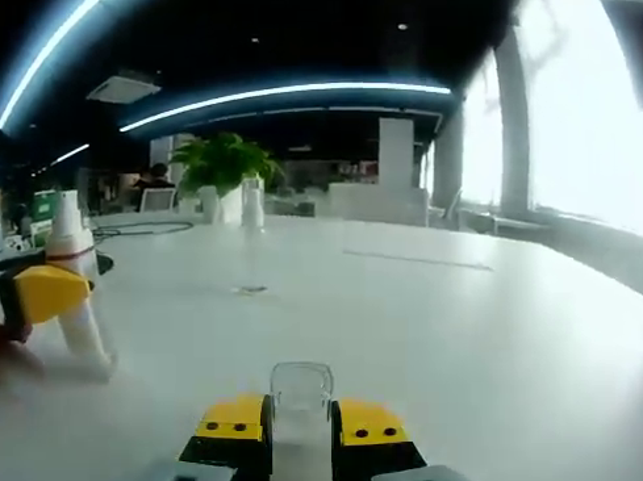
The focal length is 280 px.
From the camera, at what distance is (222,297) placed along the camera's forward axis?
27.8 cm

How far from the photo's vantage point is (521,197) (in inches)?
71.22

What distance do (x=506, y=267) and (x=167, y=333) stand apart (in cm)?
59.0

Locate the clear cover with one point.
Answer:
(301,389)

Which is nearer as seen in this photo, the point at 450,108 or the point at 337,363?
the point at 337,363

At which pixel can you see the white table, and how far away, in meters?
(471, 337), 0.212 meters

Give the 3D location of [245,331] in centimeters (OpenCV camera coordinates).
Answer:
(-6.2, 7.3, 21.2)

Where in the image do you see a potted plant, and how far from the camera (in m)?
(224, 168), 0.809 m

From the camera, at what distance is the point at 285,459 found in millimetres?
95

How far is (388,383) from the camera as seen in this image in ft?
0.51

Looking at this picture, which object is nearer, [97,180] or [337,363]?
[337,363]

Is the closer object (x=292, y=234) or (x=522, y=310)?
(x=522, y=310)

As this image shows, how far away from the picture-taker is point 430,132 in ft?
15.53

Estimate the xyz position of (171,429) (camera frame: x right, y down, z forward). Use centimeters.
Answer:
(-7.4, 9.1, 10.0)

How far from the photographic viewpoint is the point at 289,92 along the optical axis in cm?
366.6

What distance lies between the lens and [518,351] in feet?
0.59

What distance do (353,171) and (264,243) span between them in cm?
441.8

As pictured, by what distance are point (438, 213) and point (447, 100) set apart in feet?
7.35

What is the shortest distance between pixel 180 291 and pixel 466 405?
0.30 m

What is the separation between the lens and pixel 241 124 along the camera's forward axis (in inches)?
175.37
